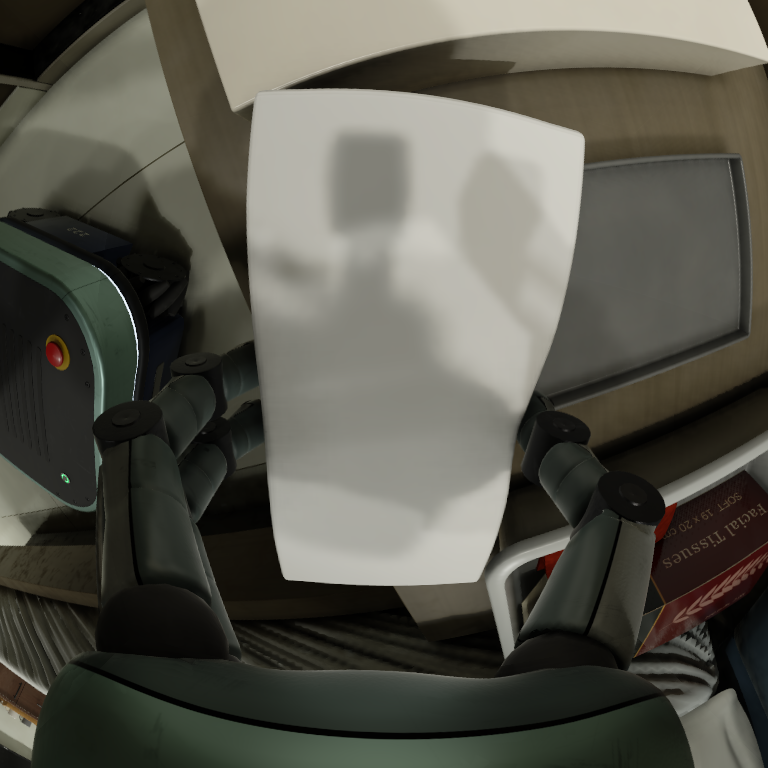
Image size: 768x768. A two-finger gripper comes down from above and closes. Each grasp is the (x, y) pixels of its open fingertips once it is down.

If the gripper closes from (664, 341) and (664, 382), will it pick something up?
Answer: Yes

